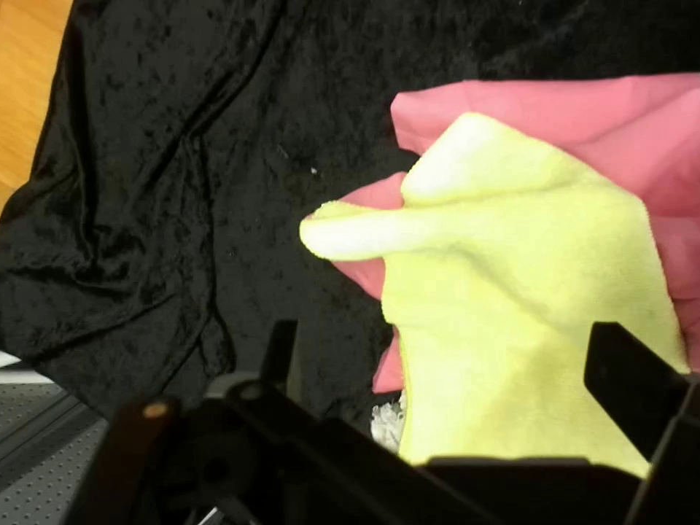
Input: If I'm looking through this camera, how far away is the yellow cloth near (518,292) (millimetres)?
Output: Roughly 261 mm from the viewpoint.
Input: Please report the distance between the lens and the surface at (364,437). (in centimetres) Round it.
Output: Roughly 9 cm.
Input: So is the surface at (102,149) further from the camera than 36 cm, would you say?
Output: Yes
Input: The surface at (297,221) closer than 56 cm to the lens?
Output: Yes
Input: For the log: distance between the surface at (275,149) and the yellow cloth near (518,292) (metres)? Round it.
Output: ~0.23 m
